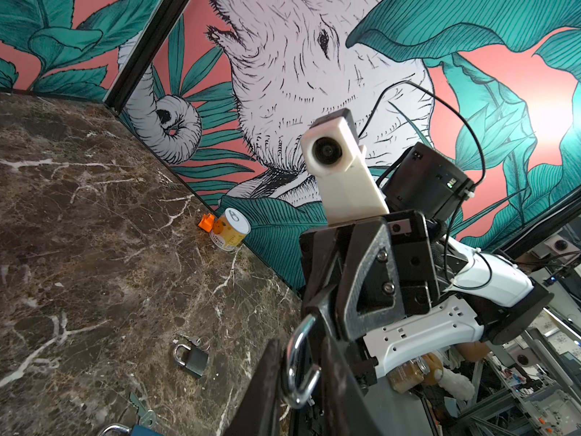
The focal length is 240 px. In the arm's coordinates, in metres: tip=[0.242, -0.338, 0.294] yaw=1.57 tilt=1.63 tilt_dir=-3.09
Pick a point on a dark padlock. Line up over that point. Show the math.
Dark padlock: pixel (194, 365)
Spot straight below the gripper: below the picture
Offset right in the picture ~ 0.052 m
Offset up in the picture ~ 0.176 m
Picture right, in the arm's axes = (cos(yaw), sin(yaw)) = (cos(1.57), sin(1.57)) = (0.001, 1.000)
Picture up, in the arm's axes = (-sin(yaw), cos(yaw)) = (-1.000, 0.001)
Move = offset right * picture right + offset up * picture up = 0.052 * (0.001, 1.000) + 0.176 * (-1.000, 0.001) = (-0.176, 0.052) m
Goal = tip + move = (0.242, -0.338) + (-0.176, 0.052) = (0.066, -0.286) m
Distance to move = sqrt((-0.176)**2 + 0.052**2) = 0.184 m
Already lined up (within 0.02 m)? 0.184 >= 0.02, so no
